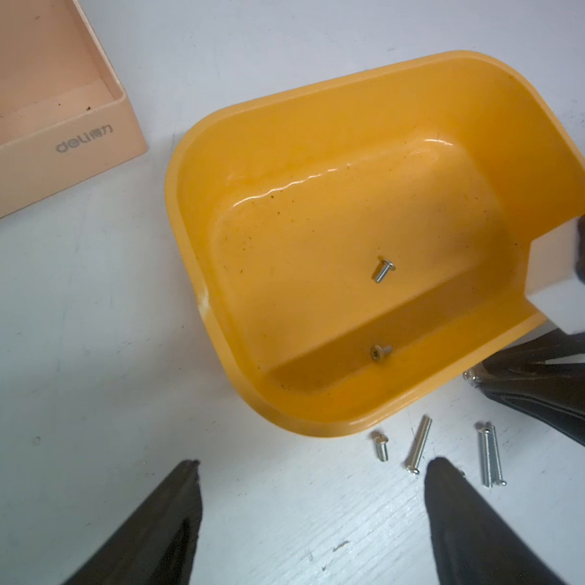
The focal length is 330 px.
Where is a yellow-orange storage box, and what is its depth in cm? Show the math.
Location: (179, 202)
Edges: (299, 88), (467, 369)
Apparent size = sqrt((467 - 299)^2 + (369 - 88)^2) = 327 px
True size: about 16.5 cm
Distance from the camera = focal length * true size / apparent size = 330 * 16.5 / 327 = 16.7 cm
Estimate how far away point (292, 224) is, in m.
0.23
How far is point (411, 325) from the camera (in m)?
0.22
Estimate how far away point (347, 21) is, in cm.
30.0
